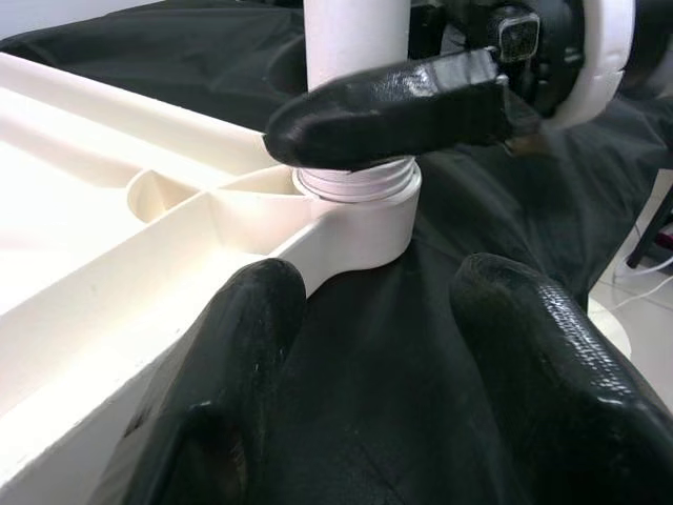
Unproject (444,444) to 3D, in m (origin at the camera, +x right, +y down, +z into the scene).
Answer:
(0.031, 0.059, 0.129)

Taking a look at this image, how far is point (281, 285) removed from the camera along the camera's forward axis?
0.287ft

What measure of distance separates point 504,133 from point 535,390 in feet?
0.285

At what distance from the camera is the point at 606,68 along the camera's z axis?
0.124 meters

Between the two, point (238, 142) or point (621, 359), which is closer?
point (621, 359)

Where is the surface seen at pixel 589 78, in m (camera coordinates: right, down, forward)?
(0.073, -0.051, 0.127)

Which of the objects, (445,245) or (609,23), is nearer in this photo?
(609,23)

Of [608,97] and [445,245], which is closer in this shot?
[608,97]

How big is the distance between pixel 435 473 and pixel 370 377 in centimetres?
3.8

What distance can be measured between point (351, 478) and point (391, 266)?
9.7cm

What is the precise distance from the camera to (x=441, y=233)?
0.708 ft

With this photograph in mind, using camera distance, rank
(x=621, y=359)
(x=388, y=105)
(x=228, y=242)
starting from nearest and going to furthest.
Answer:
(x=621, y=359) < (x=388, y=105) < (x=228, y=242)

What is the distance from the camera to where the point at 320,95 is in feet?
0.400

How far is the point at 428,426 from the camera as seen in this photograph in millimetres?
134

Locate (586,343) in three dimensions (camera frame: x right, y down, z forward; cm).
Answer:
(3.5, 1.4, 6.2)

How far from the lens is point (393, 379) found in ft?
0.487

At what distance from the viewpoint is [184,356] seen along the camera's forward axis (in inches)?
2.45

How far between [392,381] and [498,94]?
0.097 metres

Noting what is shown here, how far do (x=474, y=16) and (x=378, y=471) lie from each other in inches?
5.54

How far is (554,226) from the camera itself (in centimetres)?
21.8

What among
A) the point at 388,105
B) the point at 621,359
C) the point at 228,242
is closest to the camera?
the point at 621,359

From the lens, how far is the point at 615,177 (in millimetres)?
253
